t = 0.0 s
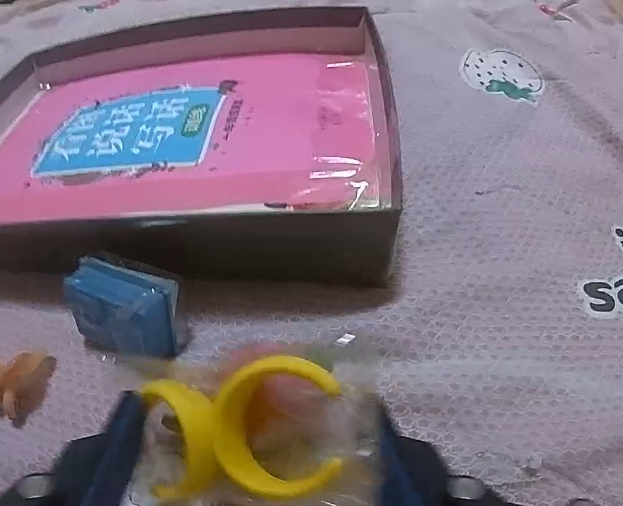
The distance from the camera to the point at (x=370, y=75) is 27.9cm.
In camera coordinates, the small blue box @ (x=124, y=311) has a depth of 14.0cm.
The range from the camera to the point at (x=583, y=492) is 10.7cm.
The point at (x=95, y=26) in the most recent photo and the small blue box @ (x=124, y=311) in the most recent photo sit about 41.1cm from each other.
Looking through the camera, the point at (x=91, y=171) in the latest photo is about 23.4cm away.
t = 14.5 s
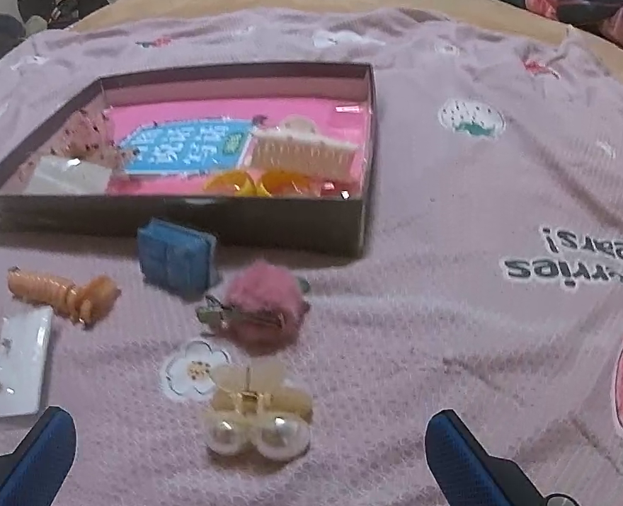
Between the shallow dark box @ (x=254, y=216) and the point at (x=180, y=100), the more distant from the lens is the point at (x=180, y=100).
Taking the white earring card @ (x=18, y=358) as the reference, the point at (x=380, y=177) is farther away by 11.7cm.
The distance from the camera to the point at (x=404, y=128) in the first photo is 23.4cm.
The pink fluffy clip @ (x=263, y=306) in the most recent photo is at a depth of 19.7cm.
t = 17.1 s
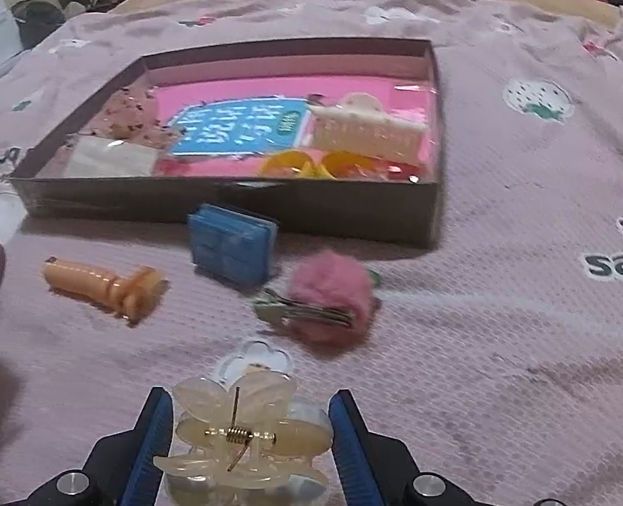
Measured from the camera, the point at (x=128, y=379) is 18.1cm away.
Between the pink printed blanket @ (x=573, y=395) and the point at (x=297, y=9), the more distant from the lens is the point at (x=297, y=9).
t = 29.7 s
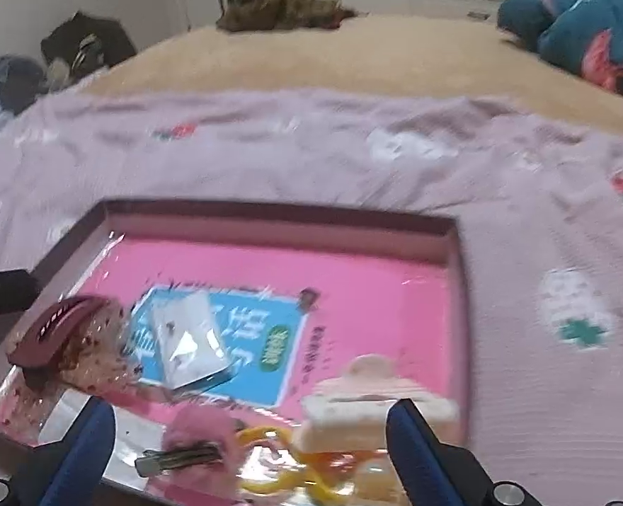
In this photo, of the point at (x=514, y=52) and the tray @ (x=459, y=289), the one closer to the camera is the tray @ (x=459, y=289).
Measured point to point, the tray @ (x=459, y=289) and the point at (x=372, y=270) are 7.2cm apart.
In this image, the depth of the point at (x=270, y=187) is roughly 39.6cm.
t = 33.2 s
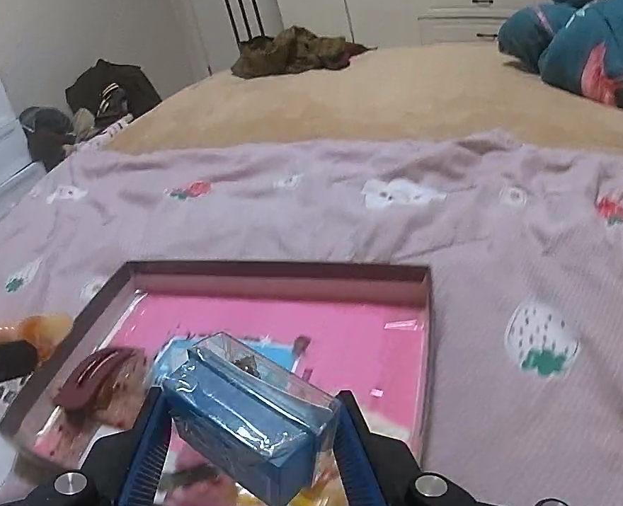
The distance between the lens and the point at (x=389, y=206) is 47.9cm.
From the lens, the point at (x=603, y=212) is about 40.9cm away.
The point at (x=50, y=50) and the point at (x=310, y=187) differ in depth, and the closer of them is the point at (x=310, y=187).
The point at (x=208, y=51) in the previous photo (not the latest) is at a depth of 104.4cm.
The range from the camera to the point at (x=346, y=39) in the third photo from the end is 37.0cm.
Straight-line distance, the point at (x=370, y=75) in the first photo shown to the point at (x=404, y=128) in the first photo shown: 6.9cm.
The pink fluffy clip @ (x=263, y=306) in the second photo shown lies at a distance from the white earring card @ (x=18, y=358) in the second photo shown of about 13.6cm.
